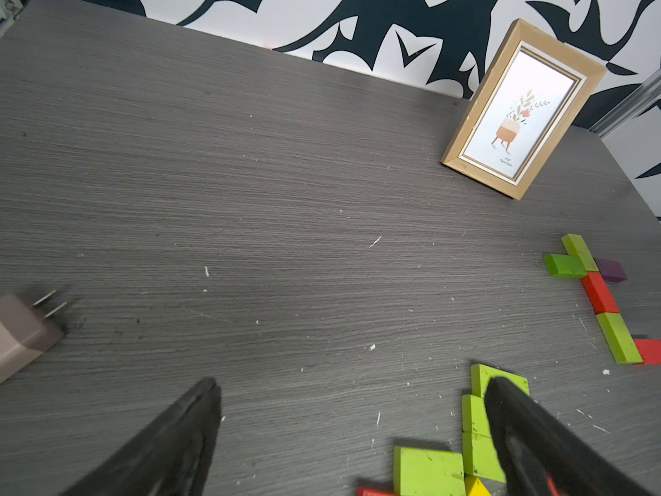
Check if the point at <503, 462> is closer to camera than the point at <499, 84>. Yes
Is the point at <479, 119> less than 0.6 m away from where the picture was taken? Yes
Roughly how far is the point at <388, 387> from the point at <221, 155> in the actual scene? 0.30 m
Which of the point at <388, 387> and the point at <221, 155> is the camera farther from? The point at <221, 155>
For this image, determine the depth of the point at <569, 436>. 0.07 m
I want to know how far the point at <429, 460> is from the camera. 0.23 m
